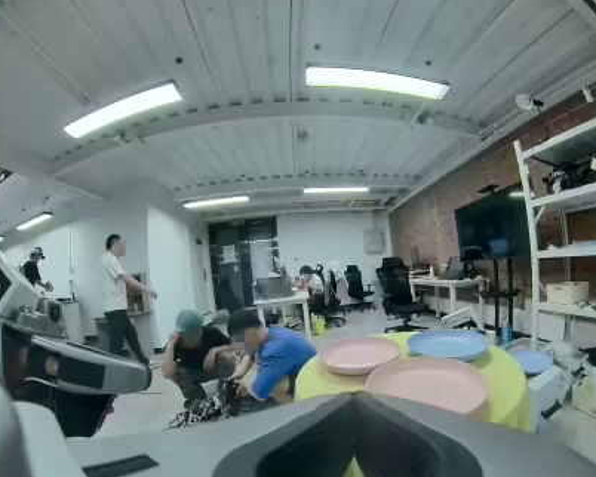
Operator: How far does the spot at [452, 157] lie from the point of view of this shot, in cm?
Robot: approximately 303.7 cm
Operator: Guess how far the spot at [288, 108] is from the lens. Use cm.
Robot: approximately 235.4 cm
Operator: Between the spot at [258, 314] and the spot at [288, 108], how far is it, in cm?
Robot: approximately 221.1 cm
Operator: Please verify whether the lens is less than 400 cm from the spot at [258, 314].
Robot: yes
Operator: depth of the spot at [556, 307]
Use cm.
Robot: approximately 86.7 cm
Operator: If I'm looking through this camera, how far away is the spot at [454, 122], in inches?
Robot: approximately 92.3 in
